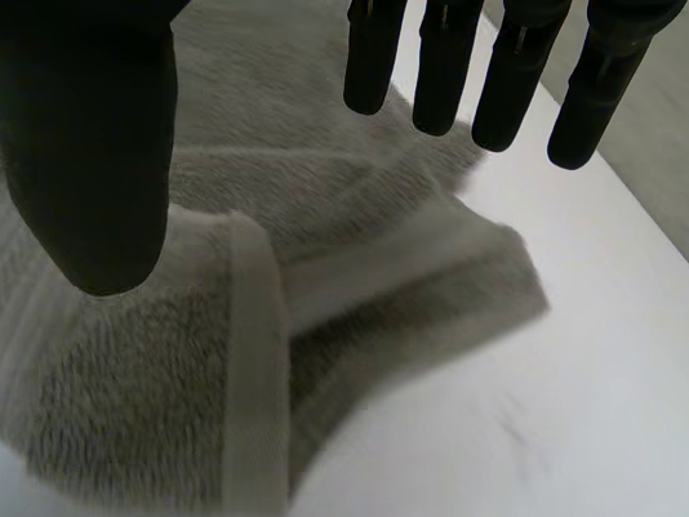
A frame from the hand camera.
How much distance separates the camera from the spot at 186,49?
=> 28.2 cm.
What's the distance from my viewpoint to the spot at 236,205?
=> 24.3 cm.
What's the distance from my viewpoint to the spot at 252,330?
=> 21.2 cm.
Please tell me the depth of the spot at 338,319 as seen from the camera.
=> 23.8 cm.
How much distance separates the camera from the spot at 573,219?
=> 42.2 cm.
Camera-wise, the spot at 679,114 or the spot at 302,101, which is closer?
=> The spot at 302,101.
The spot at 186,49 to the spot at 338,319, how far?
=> 17.2 cm.
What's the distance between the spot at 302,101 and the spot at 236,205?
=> 9.7 cm.
